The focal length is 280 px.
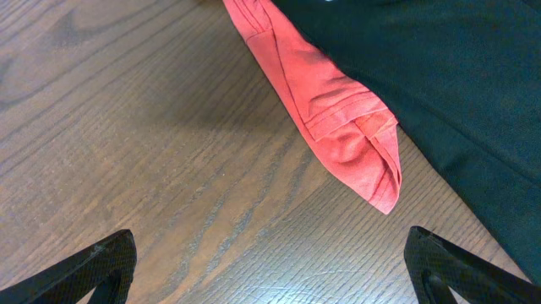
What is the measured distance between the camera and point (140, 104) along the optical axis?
251 mm

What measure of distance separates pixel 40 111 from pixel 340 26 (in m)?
0.29

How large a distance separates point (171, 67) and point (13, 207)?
0.624 feet

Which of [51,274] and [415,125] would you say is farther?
[415,125]

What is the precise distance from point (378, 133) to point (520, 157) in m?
0.12

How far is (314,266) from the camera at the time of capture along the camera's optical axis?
22.0cm

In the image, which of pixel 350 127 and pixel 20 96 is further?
pixel 20 96

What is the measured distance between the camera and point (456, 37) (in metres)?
0.23

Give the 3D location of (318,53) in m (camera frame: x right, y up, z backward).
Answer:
(0.043, 0.083, -0.232)

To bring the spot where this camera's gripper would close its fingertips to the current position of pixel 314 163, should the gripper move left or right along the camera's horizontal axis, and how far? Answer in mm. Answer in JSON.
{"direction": "right", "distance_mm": 39}

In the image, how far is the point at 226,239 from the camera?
0.23 meters

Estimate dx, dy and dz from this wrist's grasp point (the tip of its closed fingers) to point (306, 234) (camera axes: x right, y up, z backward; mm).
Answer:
(32, -33, -129)

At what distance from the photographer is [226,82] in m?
0.25

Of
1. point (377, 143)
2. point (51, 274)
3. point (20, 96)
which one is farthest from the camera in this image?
point (20, 96)

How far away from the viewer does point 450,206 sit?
219mm

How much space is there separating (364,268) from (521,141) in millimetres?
160

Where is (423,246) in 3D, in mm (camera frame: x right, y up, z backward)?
(48, -30, -85)

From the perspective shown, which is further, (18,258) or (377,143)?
(18,258)

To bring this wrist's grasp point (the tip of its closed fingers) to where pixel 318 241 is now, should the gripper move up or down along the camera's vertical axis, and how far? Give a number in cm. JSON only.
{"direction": "down", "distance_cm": 3.9}

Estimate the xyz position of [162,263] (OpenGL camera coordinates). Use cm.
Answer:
(-8.9, -9.5, -23.0)

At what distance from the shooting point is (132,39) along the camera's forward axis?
260 mm

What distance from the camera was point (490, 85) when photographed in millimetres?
223

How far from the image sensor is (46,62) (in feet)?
0.86

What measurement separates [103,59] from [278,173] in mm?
199

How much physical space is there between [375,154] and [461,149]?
0.07 meters

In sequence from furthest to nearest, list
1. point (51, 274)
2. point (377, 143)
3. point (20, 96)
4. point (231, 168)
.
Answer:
1. point (20, 96)
2. point (231, 168)
3. point (377, 143)
4. point (51, 274)

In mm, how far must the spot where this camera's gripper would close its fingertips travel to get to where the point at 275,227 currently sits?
135
